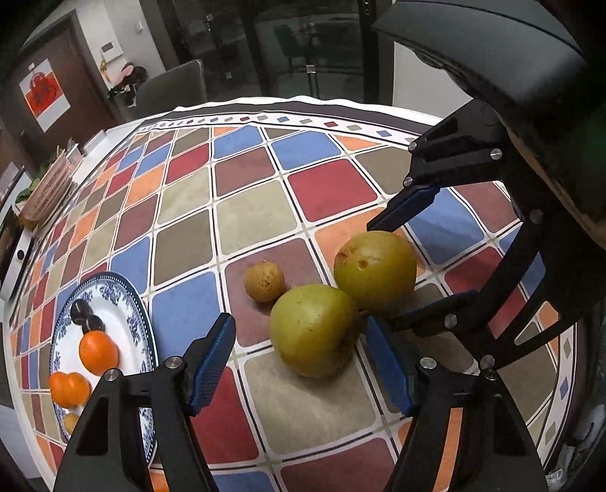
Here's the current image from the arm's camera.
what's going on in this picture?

Black gripper jaws are positioned around greenish round fruit on a table with a tile-patterned cloth, with a plate of orange and dark fruit off to the left.

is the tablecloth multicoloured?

Yes, it's multicoloured.

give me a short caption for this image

Black grippers with blue pads reach around round fruit on a colourful tile-patterned tablecloth.

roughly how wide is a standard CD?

About 12 cm across

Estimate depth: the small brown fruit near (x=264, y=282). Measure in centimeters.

14.0

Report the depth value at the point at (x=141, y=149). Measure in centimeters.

36.1

